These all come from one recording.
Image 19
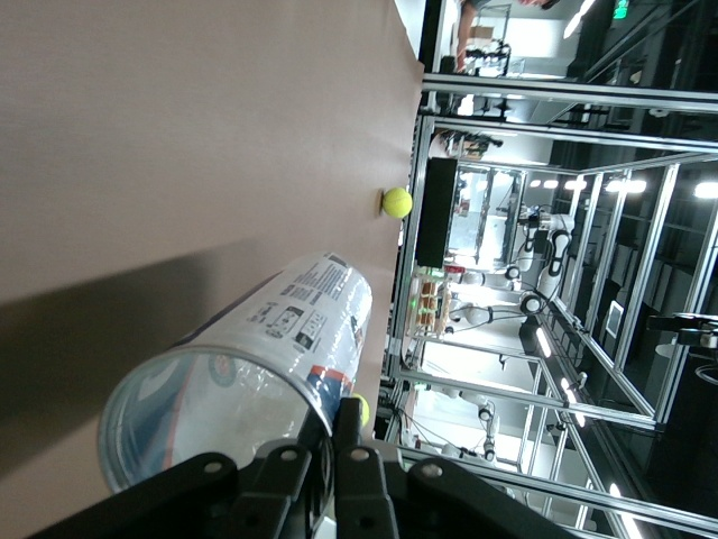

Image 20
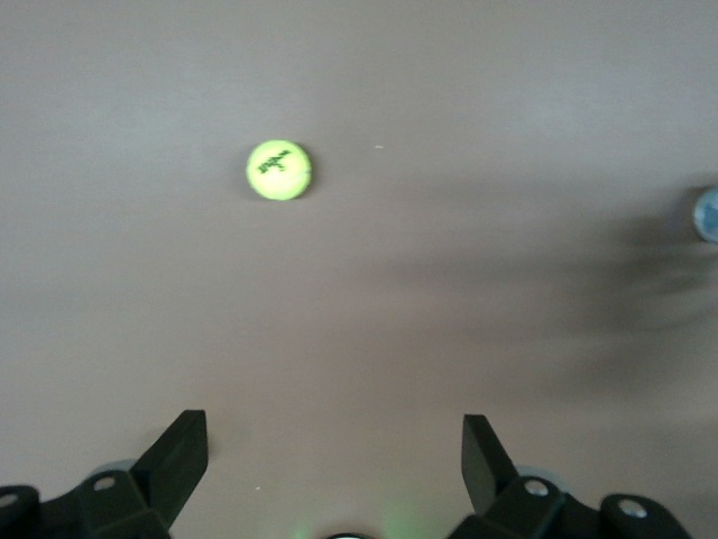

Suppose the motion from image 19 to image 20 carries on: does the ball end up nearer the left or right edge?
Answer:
left
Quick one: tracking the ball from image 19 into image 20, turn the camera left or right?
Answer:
left
